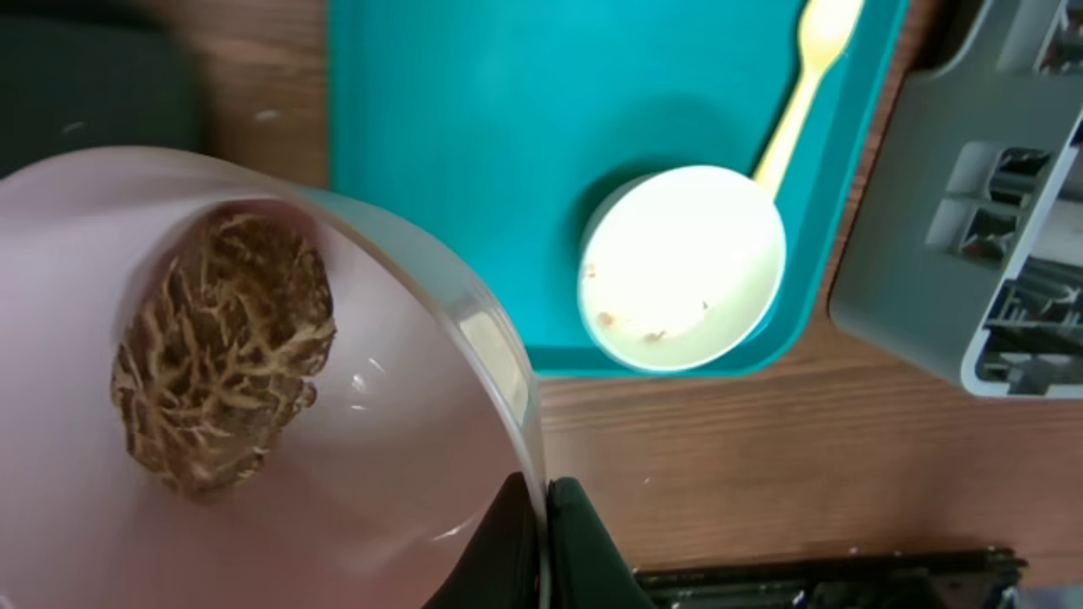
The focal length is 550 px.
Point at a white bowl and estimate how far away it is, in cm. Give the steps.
Pixel: (682, 264)
Edge pixels: (581, 268), (784, 268)
Size in pixels = 784 − 581 = 203 px
True size ≈ 11.6 cm
Distance from the camera = focal length × true size / size in pixels = 550 × 11.6 / 203 = 31.4 cm
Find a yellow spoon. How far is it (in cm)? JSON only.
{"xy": [821, 24], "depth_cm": 30.0}
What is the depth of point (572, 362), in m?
0.356
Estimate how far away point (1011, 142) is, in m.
0.279
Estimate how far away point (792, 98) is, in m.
0.316
